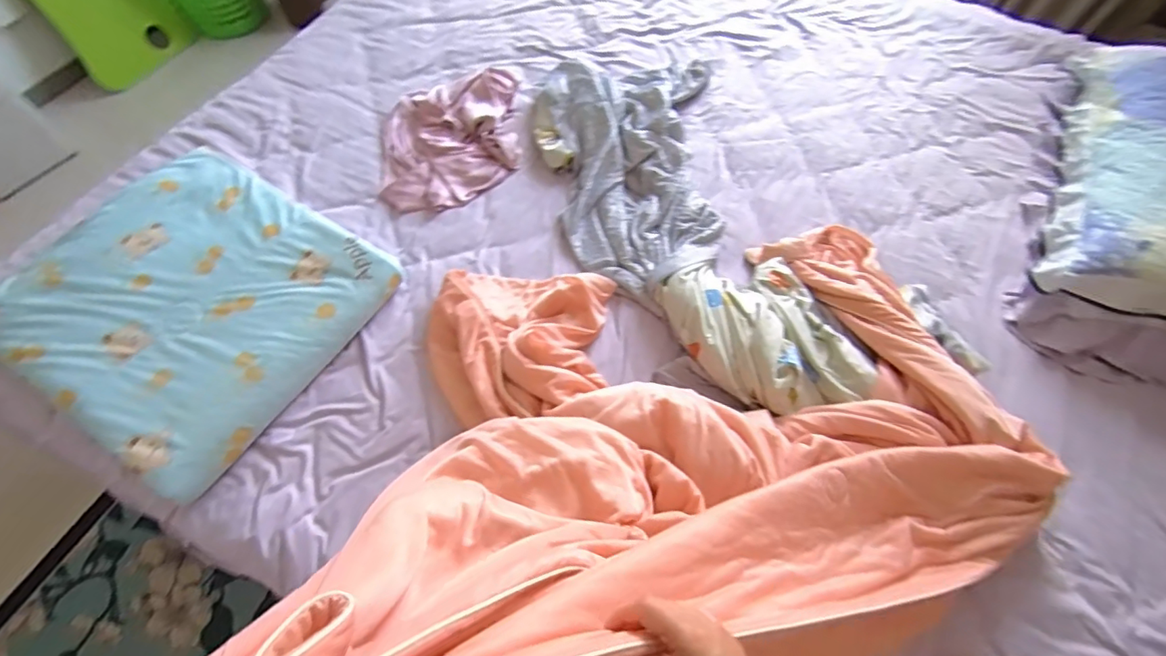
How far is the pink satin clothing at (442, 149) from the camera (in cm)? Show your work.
Edges: (449, 82), (449, 209)
Physical span ≈ 26.4 cm
Apparent span = 209 - 82 = 127 px
Focal length ≈ 530 px
Depth = focal length × physical span / apparent span = 530 × 26.4 / 127 = 110.2 cm
